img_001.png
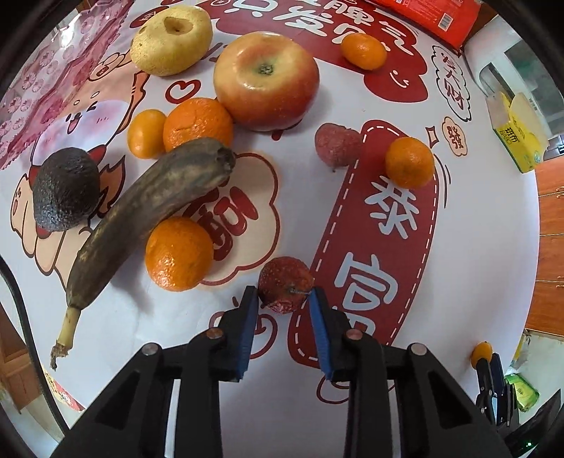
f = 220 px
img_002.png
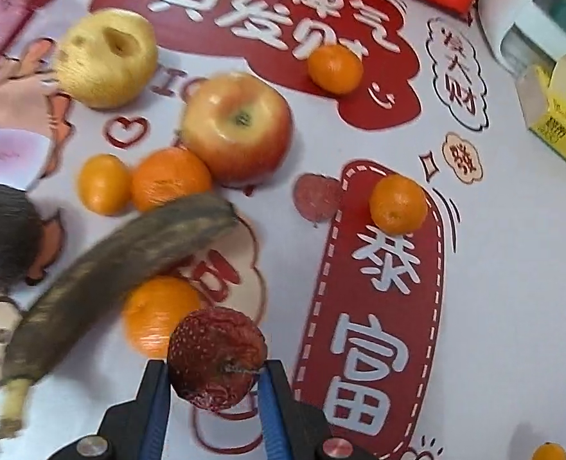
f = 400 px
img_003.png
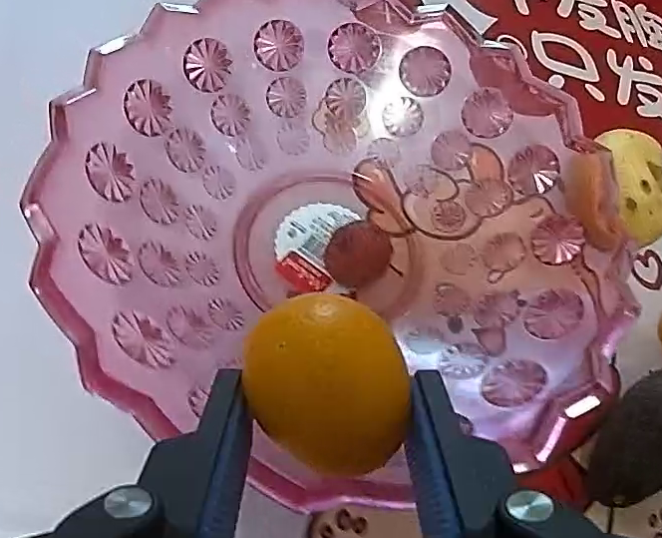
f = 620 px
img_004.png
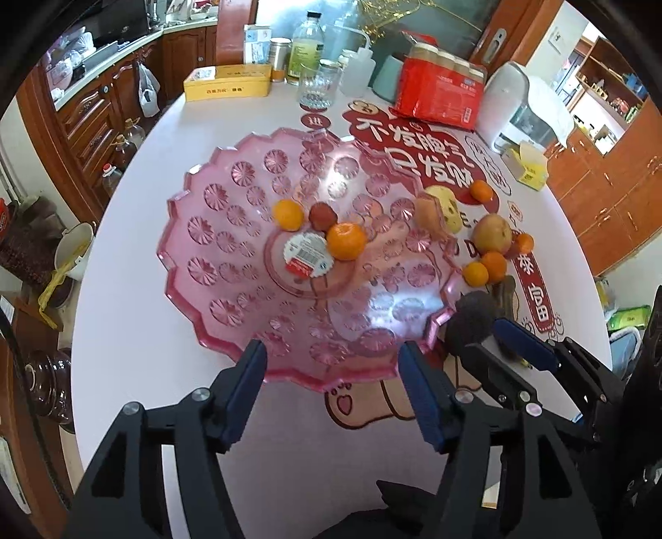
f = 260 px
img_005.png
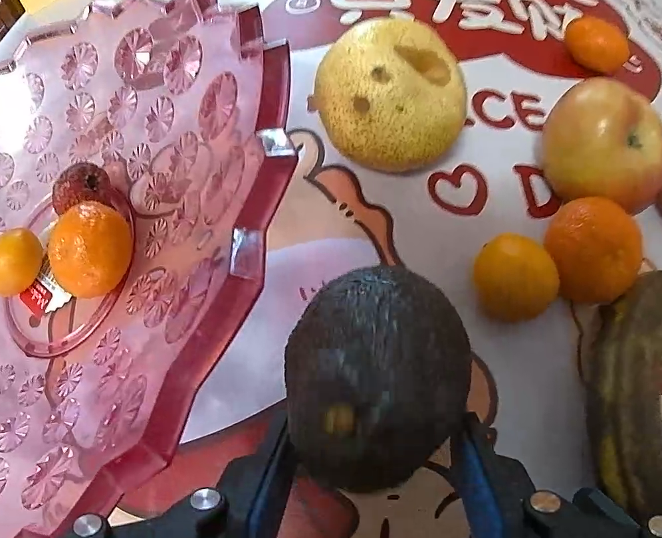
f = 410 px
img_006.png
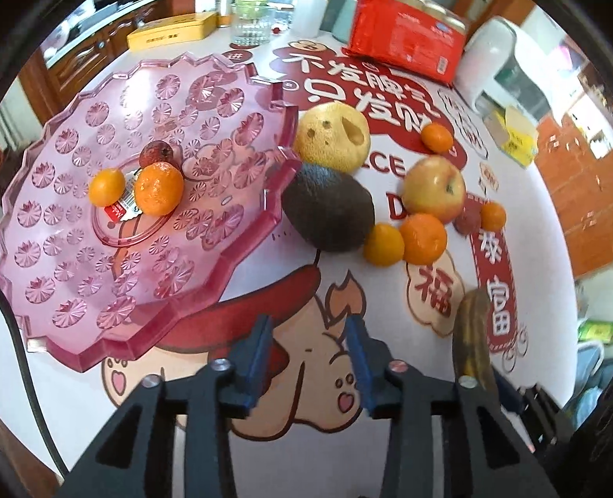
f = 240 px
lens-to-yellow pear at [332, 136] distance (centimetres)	16
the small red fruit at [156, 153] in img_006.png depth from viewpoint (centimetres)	15
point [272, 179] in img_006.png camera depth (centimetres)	12
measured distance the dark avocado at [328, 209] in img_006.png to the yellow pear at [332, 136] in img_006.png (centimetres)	6
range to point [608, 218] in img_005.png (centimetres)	13
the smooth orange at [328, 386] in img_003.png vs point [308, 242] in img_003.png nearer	smooth orange at [328, 386] in img_003.png
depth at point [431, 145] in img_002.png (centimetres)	33
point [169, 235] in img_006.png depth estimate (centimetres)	16
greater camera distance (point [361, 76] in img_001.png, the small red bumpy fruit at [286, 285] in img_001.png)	point [361, 76] in img_001.png
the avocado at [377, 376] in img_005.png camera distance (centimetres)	8
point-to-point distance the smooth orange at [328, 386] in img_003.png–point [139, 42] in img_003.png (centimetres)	24
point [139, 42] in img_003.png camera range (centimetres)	28
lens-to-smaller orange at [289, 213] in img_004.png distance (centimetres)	27
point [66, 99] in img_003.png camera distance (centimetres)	25
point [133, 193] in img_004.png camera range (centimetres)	26
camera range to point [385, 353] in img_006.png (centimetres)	9
